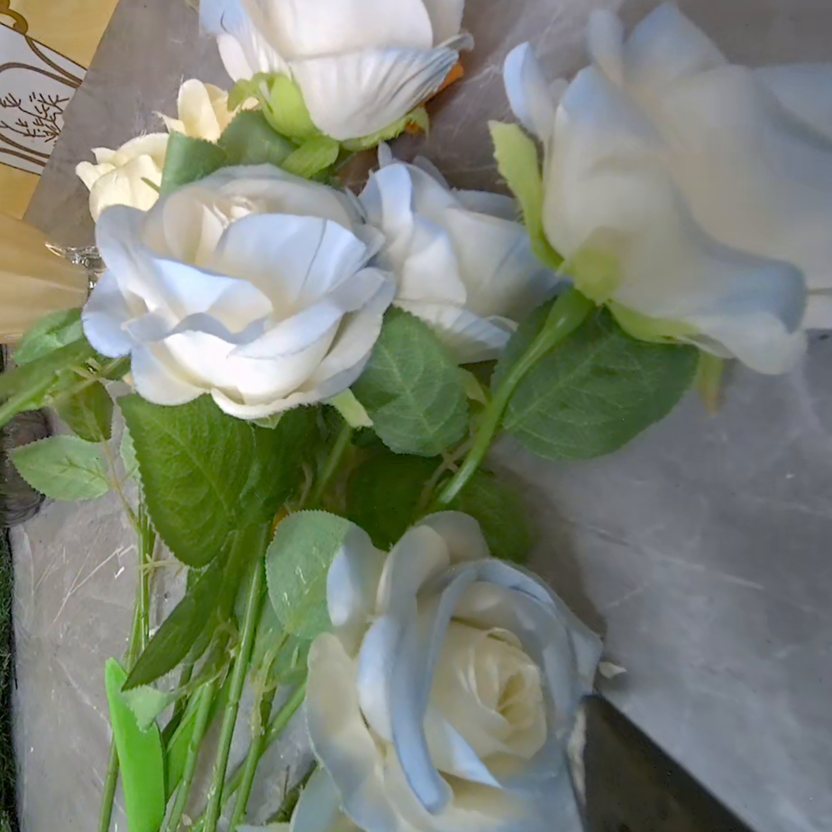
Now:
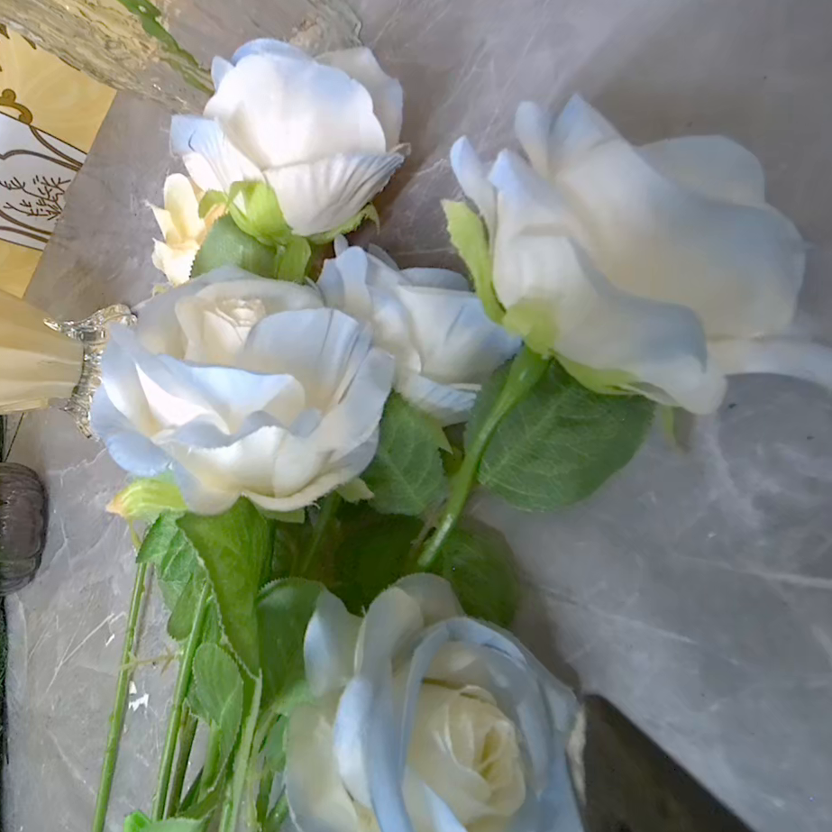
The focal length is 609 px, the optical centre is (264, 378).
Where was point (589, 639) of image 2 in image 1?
[642, 582]
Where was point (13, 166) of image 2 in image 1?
[7, 81]
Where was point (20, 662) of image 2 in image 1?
[27, 593]
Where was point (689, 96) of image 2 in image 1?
out of view
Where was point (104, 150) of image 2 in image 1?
[104, 66]
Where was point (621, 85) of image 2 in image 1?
out of view
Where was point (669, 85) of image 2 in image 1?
out of view
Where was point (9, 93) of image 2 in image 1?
out of view
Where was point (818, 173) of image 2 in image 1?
out of view
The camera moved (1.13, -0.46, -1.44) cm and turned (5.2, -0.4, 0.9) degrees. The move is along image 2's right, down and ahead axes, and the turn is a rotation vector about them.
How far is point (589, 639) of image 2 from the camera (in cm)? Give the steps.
Match in image 1: (642, 582)
Lens distortion: small, but non-square pixels can throw off triangulation
Depth ≈ 16.8 cm
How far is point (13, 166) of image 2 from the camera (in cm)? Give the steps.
Match in image 1: (7, 81)
Lens distortion: small, but non-square pixels can throw off triangulation
Depth ≈ 58.6 cm
